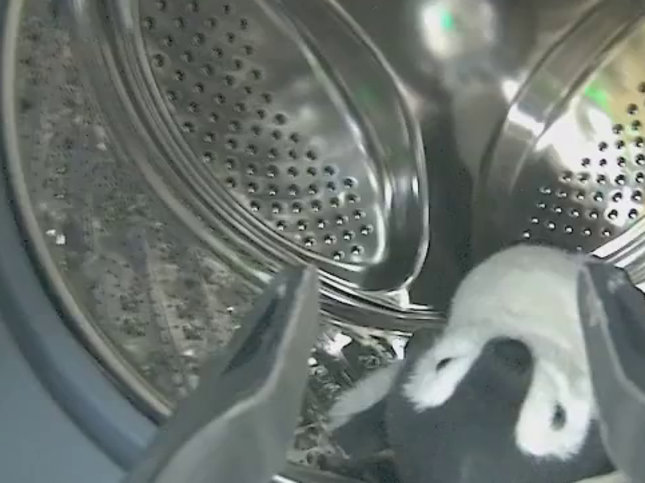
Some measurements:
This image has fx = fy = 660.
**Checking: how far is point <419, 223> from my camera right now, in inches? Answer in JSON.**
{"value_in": 21.7}

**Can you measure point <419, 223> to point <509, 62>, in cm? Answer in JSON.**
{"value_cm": 15.2}

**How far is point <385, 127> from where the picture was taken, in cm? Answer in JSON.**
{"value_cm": 52.1}

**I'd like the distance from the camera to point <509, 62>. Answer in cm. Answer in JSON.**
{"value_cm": 48.9}

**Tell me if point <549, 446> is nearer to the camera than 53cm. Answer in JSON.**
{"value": true}

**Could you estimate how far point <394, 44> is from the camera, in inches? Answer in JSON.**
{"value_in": 19.4}

